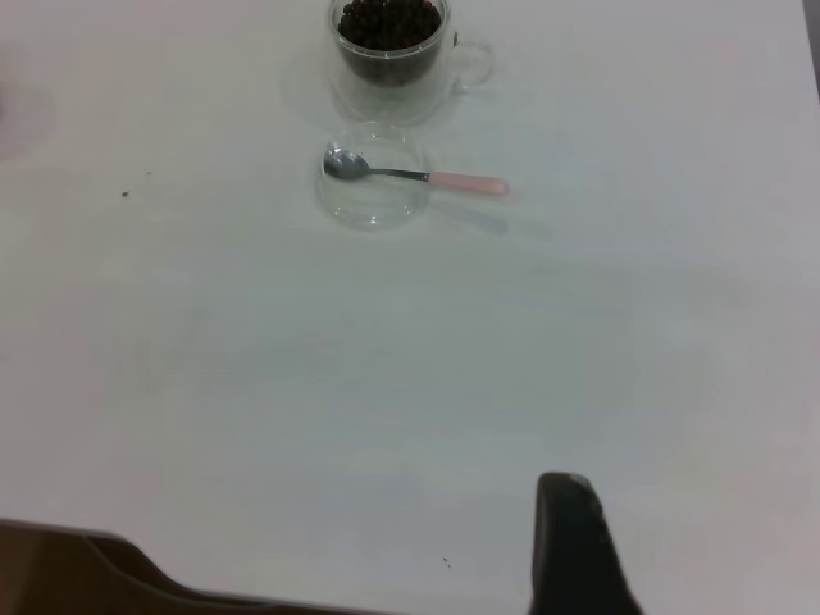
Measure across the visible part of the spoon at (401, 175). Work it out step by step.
True span ~ 13.3 cm
Edges: (324, 160), (502, 195)
Span in the image = sqrt((502 - 324)**2 + (195 - 160)**2) = 181 px
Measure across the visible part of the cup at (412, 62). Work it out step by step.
True span ~ 13.1 cm
Edges: (327, 62), (491, 62)
Span in the image = 491 - 327 = 164 px
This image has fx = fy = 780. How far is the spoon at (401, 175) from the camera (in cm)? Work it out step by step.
Depth = focal length * true span / span in the image = 780 * 13.3 / 181 = 57.3 cm
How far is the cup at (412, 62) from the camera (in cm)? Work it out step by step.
Depth = focal length * true span / span in the image = 780 * 13.1 / 164 = 62.3 cm
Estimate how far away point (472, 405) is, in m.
0.489
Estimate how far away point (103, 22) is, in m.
0.652
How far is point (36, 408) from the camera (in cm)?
49.6
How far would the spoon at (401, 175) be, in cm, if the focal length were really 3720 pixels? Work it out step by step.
Depth = focal length * true span / span in the image = 3720 * 13.3 / 181 = 273.3 cm
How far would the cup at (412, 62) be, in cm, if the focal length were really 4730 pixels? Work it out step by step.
Depth = focal length * true span / span in the image = 4730 * 13.1 / 164 = 377.8 cm
